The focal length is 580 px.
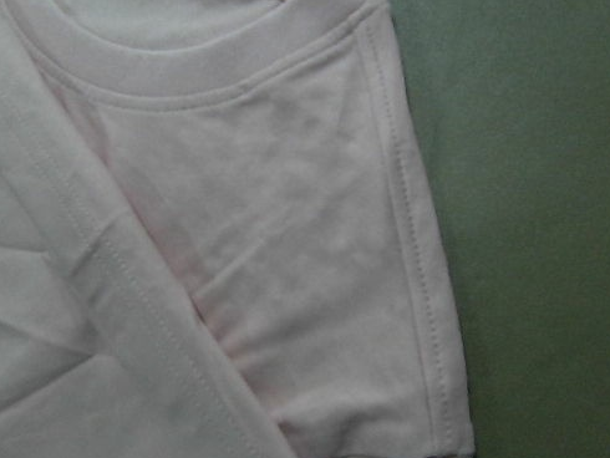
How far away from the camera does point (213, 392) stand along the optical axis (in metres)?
0.174

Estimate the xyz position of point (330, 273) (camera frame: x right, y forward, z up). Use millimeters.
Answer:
(8, 175, -13)

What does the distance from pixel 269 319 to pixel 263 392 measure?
0.022 metres

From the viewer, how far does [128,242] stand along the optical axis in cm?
18.5

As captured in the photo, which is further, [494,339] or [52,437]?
[52,437]

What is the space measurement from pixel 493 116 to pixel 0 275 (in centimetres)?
17.3

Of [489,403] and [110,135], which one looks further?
[110,135]

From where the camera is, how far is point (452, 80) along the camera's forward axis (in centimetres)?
17.4

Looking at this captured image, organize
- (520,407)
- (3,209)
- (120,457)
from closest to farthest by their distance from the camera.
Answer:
(520,407) → (120,457) → (3,209)

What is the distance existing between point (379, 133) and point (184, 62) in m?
0.071

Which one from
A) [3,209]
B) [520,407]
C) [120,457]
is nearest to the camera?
[520,407]

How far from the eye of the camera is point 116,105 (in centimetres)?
19.9

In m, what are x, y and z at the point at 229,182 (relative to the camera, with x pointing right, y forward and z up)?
(-0.024, 0.186, 0.015)

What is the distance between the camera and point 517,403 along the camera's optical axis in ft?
0.522

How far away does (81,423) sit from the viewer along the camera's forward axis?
187mm

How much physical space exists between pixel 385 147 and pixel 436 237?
0.031 m

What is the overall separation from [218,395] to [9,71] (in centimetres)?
13.8

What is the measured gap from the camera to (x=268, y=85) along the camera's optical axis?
0.187 m

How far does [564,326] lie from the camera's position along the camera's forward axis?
15.9cm

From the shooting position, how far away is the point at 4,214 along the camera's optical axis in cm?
20.3

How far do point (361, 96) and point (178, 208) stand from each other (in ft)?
0.228

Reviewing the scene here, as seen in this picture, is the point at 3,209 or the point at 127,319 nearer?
the point at 127,319

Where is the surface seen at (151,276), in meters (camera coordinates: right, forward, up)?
(-0.049, 0.182, -0.015)
